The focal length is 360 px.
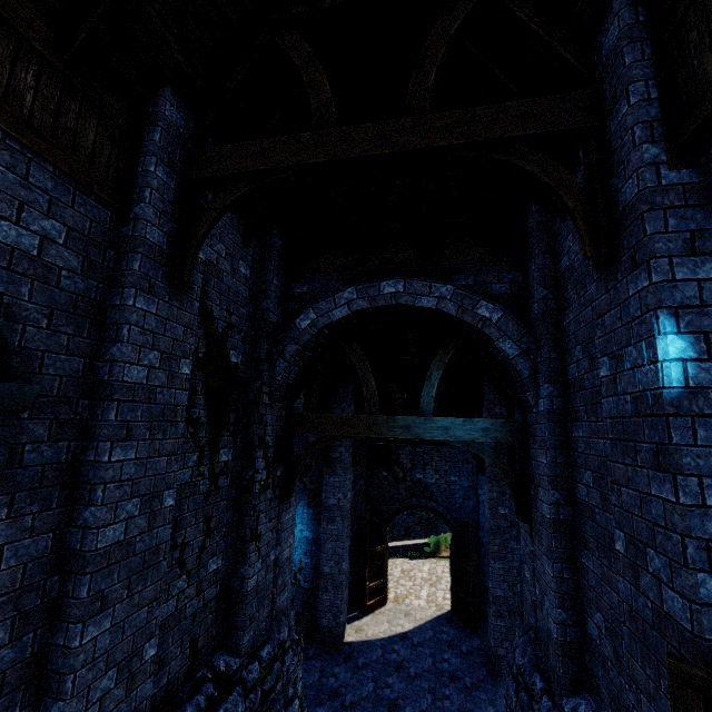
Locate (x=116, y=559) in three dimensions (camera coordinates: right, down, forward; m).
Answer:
(-2.24, 1.89, 3.32)

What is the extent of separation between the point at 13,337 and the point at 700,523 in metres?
4.98

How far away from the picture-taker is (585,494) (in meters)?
4.40

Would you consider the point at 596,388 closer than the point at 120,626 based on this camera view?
No

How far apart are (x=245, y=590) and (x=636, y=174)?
277 inches

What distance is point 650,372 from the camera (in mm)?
2564

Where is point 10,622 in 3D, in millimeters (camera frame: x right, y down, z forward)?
(-2661, 2052, 2742)

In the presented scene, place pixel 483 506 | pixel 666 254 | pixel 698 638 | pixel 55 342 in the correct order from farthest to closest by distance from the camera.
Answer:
1. pixel 483 506
2. pixel 55 342
3. pixel 666 254
4. pixel 698 638

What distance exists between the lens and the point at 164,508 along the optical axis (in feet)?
12.8

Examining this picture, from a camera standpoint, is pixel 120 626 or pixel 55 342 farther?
pixel 120 626

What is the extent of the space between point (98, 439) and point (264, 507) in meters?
3.52

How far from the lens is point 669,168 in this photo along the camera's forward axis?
263 cm

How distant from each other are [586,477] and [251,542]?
498cm

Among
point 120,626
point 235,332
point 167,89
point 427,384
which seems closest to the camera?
point 120,626

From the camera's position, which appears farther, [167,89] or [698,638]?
[167,89]

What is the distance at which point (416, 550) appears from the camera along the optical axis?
2122 cm

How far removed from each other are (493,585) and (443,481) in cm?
426

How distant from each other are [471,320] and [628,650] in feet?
13.7

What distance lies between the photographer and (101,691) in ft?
10.4

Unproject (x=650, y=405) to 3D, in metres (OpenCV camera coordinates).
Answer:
(2.12, 0.36, 2.57)

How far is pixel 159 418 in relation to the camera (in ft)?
12.6

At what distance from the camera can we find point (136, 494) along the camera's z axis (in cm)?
355

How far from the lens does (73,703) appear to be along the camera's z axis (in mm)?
2930
